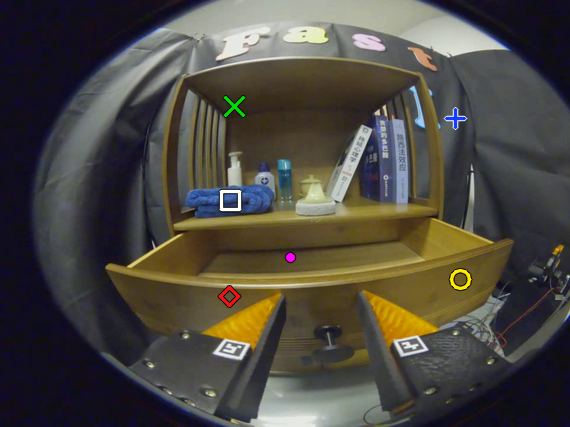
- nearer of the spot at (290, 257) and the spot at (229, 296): The spot at (229, 296)
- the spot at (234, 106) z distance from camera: 53.3 cm
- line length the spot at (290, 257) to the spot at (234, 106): 56.0 cm
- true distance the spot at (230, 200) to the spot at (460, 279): 39.0 cm
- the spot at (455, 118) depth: 58.5 cm
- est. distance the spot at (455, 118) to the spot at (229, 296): 120.5 cm
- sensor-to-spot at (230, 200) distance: 37.1 cm
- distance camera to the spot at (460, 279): 12.6 cm
